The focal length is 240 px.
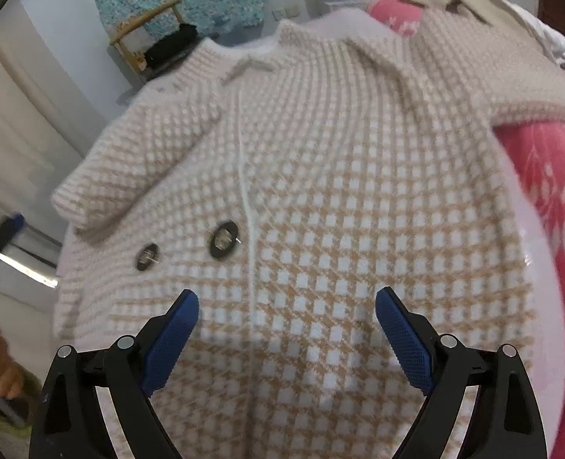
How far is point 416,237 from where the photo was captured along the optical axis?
0.119 meters

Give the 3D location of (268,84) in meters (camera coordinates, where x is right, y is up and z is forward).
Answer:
(-0.016, 0.155, 0.226)

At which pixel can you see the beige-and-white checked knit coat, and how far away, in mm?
(320,214), 139 mm

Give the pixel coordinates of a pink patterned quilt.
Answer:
(547, 175)

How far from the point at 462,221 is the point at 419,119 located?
0.077 m

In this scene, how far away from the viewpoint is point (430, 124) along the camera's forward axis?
13.2cm

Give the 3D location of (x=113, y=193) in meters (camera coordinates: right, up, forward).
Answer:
(-0.170, 0.037, 0.199)

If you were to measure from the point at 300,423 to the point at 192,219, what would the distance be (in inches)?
5.88

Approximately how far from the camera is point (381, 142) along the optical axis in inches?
5.59

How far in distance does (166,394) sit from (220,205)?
0.432 feet

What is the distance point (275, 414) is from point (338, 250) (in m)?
0.092

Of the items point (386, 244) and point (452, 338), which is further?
point (386, 244)

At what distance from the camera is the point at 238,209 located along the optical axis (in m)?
0.158

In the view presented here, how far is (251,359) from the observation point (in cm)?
10.9

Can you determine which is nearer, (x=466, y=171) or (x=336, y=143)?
(x=466, y=171)

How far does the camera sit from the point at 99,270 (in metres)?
0.182

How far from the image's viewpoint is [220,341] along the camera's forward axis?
11.7 cm

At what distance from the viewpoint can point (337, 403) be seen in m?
0.089

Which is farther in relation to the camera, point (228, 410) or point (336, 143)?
point (336, 143)
